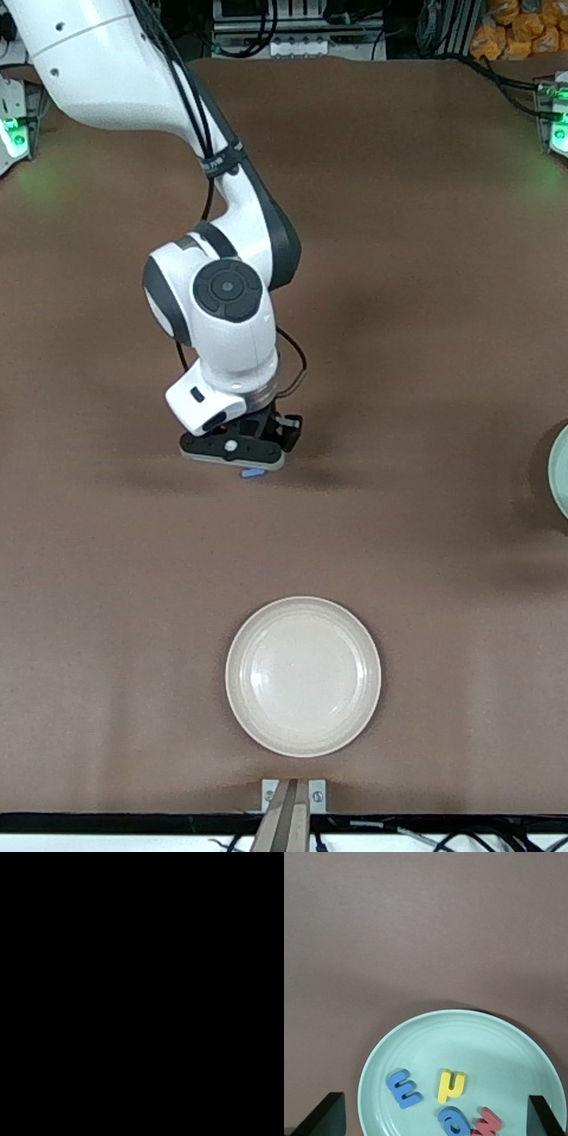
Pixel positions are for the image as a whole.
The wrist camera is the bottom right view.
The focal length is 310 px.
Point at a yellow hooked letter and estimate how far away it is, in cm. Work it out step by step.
Pixel: (451, 1090)
Opposite edges: (439, 1085), (463, 1090)
Apparent size = √((463 − 439)² + (1090 − 1085)²) = 25 px
Actual size ≈ 2.3 cm
Depth = focal length × actual size / apparent size = 310 × 2.3 / 25 = 28.5 cm
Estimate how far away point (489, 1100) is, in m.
0.309
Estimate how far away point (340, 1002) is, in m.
0.322
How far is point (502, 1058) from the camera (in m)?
0.300
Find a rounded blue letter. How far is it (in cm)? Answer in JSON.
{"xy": [456, 1123], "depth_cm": 31.4}
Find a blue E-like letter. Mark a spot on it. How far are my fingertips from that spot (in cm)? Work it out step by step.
Where the fingertips would meet: pixel (436, 1110), depth ≈ 16.4 cm
Blue E-like letter: pixel (403, 1088), depth ≈ 31.3 cm
Ahead = object depth − fingertip depth = 31.3 − 16.4 = 14.9 cm
Right of the fingertips ≈ -4.3 cm
Down from the fingertips ≈ 3.4 cm
Distance = √(ahead² + right² + down²) = √(14.9² + (-4.3)² + 3.4²) = 15.9 cm
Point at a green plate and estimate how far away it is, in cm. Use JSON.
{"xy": [517, 1046], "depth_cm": 29.4}
